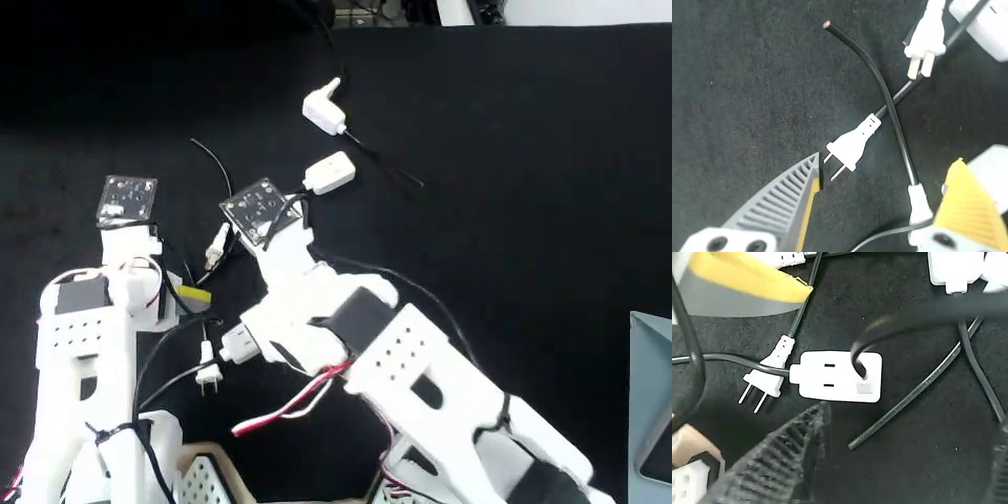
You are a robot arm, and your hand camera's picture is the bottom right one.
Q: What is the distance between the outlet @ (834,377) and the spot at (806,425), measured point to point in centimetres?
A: 8.8 cm
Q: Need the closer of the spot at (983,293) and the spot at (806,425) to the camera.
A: the spot at (806,425)
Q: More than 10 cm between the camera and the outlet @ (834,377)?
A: yes
